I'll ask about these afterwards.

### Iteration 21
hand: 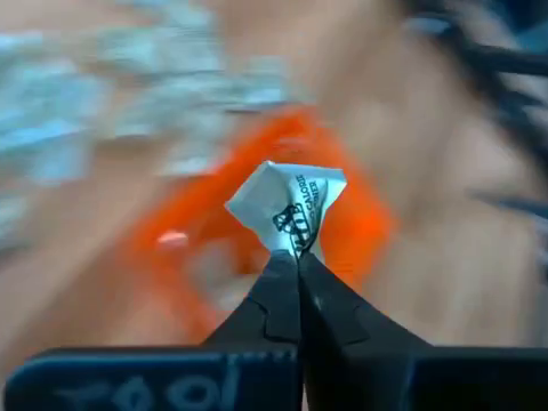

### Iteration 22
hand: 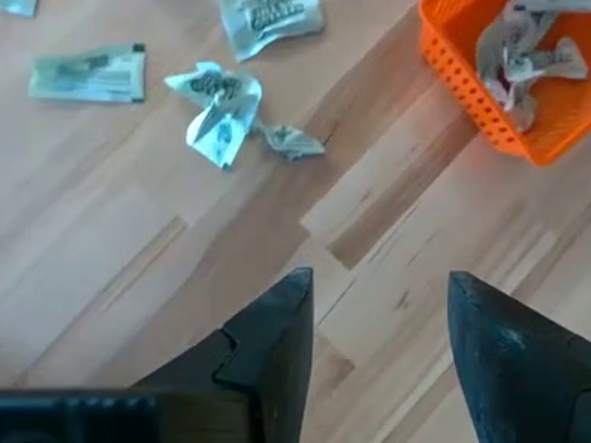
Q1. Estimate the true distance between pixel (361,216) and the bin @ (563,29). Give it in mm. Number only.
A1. 190

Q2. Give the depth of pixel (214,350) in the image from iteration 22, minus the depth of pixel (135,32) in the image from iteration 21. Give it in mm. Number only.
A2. -194

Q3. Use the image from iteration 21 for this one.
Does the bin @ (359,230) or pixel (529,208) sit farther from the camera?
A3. pixel (529,208)

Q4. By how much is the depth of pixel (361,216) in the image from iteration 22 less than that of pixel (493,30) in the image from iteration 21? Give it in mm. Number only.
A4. 313

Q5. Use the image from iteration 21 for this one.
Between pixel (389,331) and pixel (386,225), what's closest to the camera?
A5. pixel (389,331)

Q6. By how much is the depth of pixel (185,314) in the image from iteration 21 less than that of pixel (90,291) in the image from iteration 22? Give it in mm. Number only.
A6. 66

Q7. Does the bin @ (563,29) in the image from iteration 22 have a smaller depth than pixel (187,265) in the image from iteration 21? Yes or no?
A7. no

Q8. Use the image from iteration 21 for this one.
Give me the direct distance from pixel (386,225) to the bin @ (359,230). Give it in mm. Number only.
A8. 21

